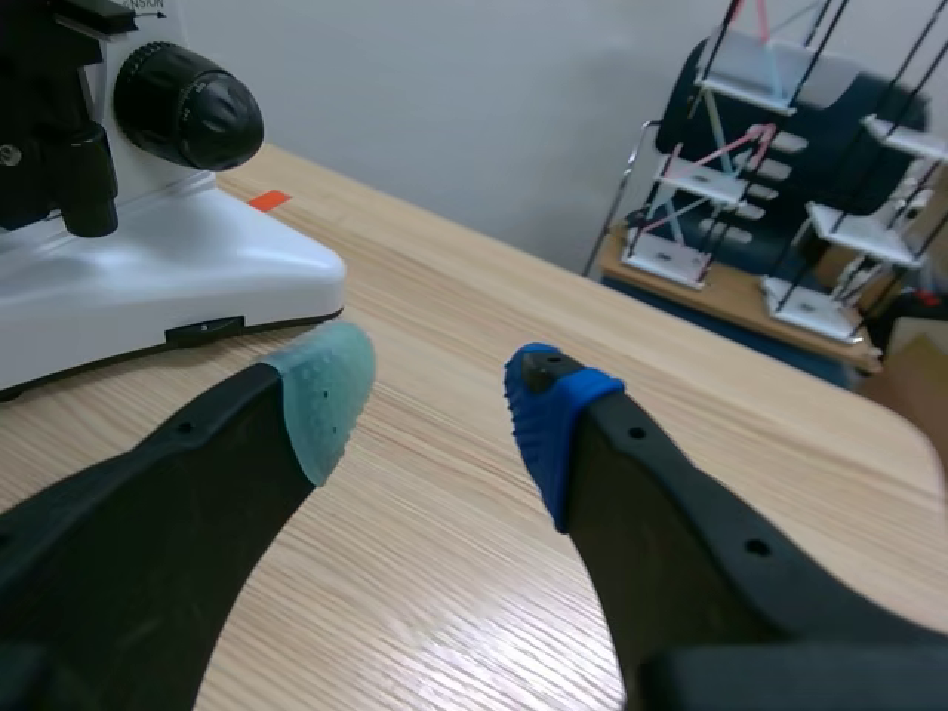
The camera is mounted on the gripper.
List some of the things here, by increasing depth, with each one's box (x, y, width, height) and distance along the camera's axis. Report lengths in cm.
- white microscope: [0, 0, 345, 400]; 30.6 cm
- orange tape piece: [247, 190, 45, 22]; 48.3 cm
- cardboard box: [858, 333, 90, 138]; 107.8 cm
- dark blue chair: [585, 40, 342, 347]; 111.6 cm
- cardboard box: [815, 244, 87, 66]; 114.4 cm

